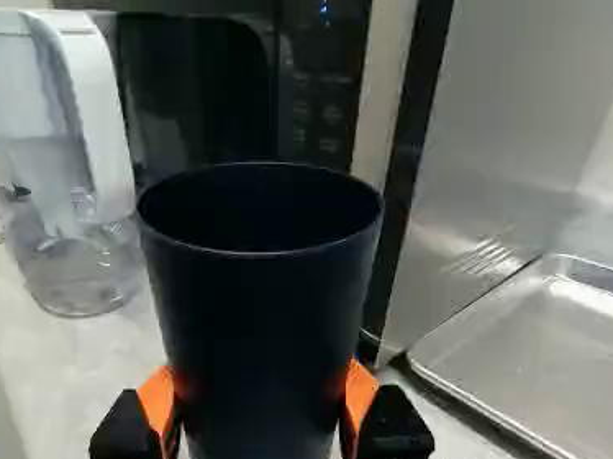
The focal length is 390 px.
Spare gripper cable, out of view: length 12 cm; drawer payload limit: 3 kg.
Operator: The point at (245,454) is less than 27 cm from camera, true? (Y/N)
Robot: Y.
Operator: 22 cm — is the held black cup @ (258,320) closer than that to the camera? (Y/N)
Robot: Y.
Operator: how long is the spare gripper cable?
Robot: 12 cm
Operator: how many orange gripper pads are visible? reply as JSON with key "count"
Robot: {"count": 2}
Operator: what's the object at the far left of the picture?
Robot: It's a clear pitcher with a white handle.
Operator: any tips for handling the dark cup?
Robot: Grip it by the sides with light, even pressure and keep it upright.
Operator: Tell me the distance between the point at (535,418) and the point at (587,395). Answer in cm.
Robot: 6.1
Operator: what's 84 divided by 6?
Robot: 14
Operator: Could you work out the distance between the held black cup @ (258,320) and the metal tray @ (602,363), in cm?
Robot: 38.8
